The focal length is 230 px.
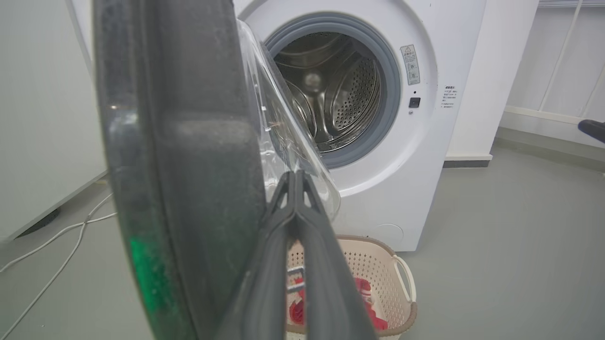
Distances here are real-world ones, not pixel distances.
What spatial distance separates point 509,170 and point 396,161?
42.82 inches

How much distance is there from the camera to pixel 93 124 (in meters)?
1.03

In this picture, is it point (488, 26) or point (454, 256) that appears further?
point (488, 26)

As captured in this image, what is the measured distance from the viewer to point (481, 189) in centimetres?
106.7

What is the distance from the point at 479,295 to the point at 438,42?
657 millimetres

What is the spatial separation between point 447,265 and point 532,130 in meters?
1.41

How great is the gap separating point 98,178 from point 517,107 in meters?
2.43

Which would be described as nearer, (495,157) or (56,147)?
(56,147)

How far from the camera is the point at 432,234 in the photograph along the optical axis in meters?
0.82

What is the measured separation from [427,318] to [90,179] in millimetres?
1381

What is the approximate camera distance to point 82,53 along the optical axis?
952mm

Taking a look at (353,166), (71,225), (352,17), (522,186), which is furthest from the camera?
(522,186)

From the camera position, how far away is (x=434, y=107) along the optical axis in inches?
20.08

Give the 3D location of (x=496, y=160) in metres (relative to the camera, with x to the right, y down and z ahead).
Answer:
(1.136, -0.016, 1.316)

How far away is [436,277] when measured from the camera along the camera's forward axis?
665 mm

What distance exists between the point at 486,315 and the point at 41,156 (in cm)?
149.7

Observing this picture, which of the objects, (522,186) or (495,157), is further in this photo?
(495,157)

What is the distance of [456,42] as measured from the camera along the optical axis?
1.482 ft

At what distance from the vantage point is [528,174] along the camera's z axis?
1.18m

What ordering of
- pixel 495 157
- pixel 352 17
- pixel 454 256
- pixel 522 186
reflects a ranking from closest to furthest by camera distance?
pixel 352 17, pixel 454 256, pixel 522 186, pixel 495 157

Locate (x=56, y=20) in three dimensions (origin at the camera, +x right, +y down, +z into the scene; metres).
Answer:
(-0.926, -0.542, 0.821)

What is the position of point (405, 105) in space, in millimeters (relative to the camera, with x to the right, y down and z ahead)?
(239, -132, 528)

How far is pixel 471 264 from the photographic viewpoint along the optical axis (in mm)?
701
